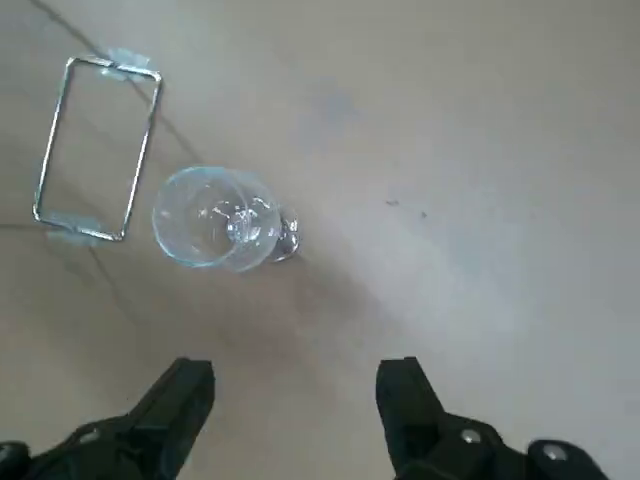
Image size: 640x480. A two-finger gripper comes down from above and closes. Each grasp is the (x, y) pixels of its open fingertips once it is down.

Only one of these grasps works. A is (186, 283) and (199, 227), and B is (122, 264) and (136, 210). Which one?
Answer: A

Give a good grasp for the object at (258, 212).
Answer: [[198, 280], [205, 236]]

